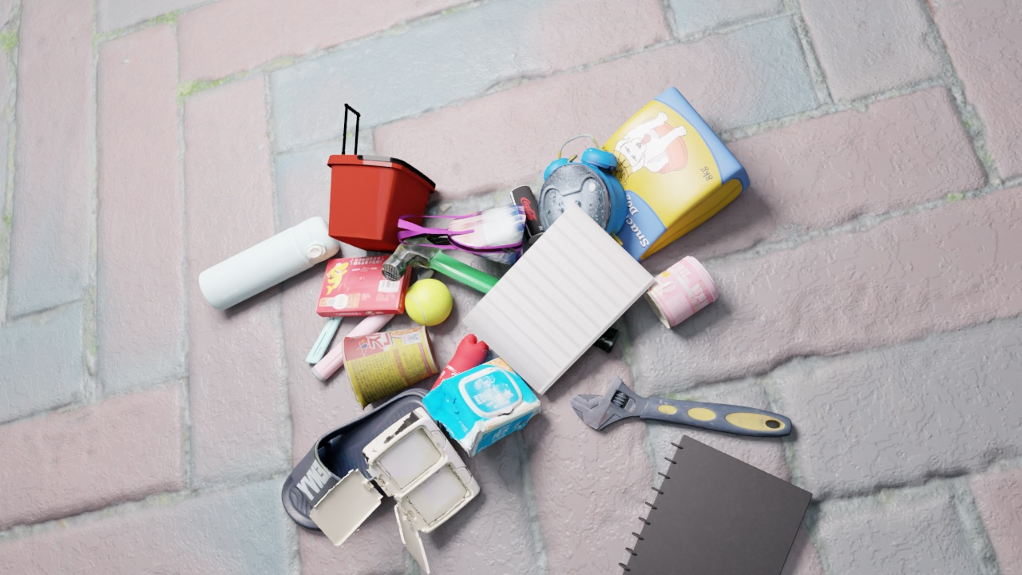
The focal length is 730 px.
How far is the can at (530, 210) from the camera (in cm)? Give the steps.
Edges: (519, 186), (534, 241)
Real span ≈ 8.2 cm
Span in the image = √((534 − 519)² + (241 − 186)²) = 57 px
Distance from the camera = focal length × real span ÷ span in the image = 730 × 8.2 ÷ 57 = 105.0 cm
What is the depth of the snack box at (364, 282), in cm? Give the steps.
Edges: (321, 287), (408, 284)
Real span ≈ 12.6 cm
Span in the image = √((408 − 321)² + (287 − 284)²) = 87 px
Distance from the camera = focal length × real span ÷ span in the image = 730 × 12.6 ÷ 87 = 105.7 cm
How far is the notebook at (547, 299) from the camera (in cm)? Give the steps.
Edges: (614, 239), (502, 359)
Real span ≈ 20.9 cm
Span in the image = √((614 − 502)² + (359 − 239)²) = 164 px
Distance from the camera = focal length × real span ÷ span in the image = 730 × 20.9 ÷ 164 = 93.0 cm
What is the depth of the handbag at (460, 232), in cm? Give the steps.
Edges: (399, 219), (522, 243)
Real span ≈ 17.0 cm
Span in the image = √((522 − 399)² + (243 − 219)²) = 125 px
Distance from the camera = focal length × real span ÷ span in the image = 730 × 17.0 ÷ 125 = 99.3 cm
